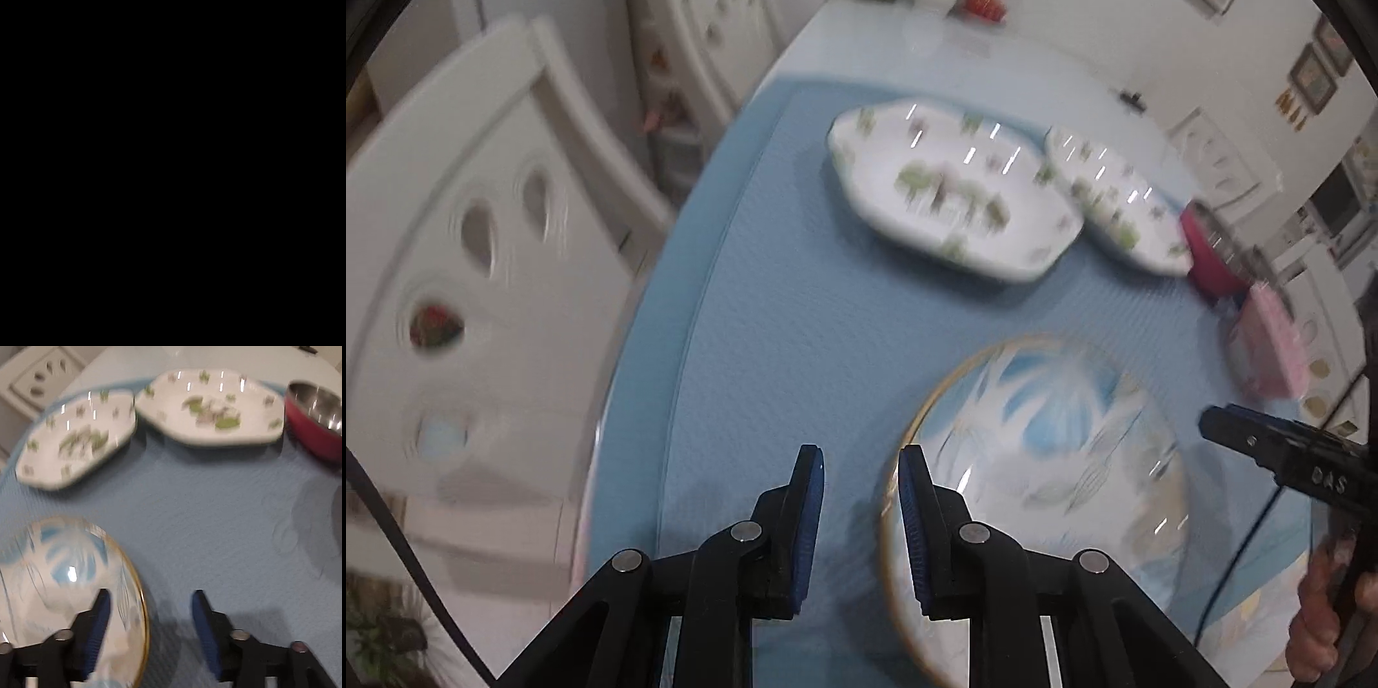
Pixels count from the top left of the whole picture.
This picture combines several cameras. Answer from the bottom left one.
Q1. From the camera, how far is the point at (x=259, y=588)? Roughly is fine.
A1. It's roughly 16 cm from the lens.

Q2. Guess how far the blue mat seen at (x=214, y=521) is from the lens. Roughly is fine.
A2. The blue mat seen at (x=214, y=521) sits about 19 cm away.

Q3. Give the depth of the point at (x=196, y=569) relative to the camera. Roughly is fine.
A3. 17 cm, roughly.

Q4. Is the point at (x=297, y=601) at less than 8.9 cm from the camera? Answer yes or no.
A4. No

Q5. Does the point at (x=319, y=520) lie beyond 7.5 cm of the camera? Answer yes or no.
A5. Yes

